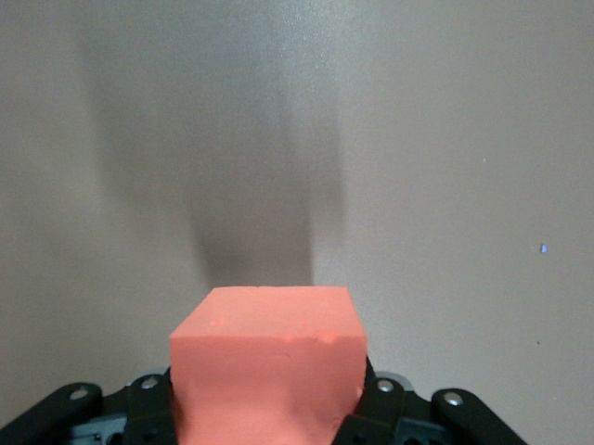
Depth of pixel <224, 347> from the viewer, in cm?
Depth: 11.0 cm.
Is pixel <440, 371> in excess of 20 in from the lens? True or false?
false
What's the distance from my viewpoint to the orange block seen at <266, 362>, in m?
About 0.110 m from the camera.
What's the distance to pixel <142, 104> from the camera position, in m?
Its depth is about 0.215 m.
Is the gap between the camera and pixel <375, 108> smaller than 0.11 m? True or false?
false
